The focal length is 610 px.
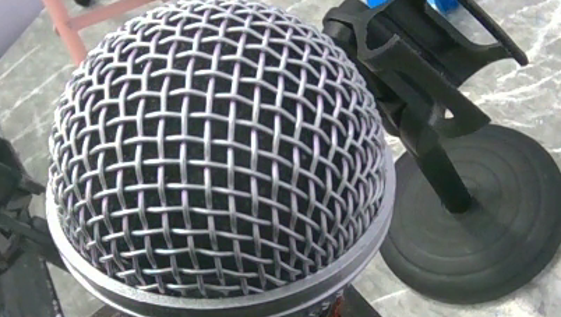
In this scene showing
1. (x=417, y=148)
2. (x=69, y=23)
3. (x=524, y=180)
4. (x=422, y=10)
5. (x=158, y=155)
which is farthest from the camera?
(x=69, y=23)

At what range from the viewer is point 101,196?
3.13 inches

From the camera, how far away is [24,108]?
74.2cm

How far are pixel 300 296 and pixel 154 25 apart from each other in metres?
0.044

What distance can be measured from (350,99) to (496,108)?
0.337 m

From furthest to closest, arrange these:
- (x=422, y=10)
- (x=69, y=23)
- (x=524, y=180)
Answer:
(x=69, y=23) → (x=524, y=180) → (x=422, y=10)

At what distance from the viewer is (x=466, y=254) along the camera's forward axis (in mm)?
347

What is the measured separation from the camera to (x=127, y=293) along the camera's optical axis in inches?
3.17

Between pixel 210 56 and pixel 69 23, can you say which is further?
pixel 69 23

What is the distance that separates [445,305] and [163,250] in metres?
0.308

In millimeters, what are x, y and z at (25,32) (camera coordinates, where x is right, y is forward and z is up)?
(-346, 830, 169)

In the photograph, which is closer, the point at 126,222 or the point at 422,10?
the point at 126,222

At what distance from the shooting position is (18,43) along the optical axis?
831 mm

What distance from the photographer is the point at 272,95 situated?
8.2cm

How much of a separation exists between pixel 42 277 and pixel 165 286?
1.775 ft

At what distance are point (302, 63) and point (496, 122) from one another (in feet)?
1.106

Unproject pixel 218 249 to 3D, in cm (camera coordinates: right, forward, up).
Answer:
(-0.8, 7.8, -1.2)

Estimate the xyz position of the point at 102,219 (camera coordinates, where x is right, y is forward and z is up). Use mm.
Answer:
(-24, 79, -8)

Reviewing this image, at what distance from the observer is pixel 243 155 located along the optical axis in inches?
3.07

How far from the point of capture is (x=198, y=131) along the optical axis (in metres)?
0.078

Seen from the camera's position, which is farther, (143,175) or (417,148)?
(417,148)

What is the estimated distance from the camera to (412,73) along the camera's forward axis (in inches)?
8.64

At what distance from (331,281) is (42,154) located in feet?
2.120
